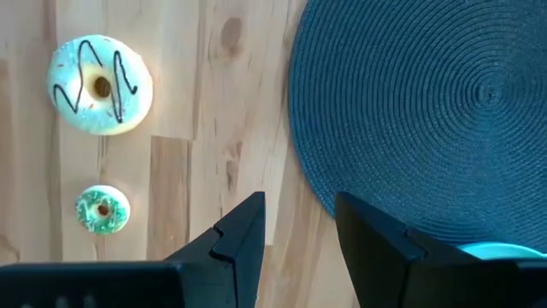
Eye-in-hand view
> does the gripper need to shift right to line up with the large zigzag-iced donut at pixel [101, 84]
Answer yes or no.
no
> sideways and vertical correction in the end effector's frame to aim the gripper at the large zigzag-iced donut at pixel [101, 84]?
left 16.6 centimetres / up 2.9 centimetres
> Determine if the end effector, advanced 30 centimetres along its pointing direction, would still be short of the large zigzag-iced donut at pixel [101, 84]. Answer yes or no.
no
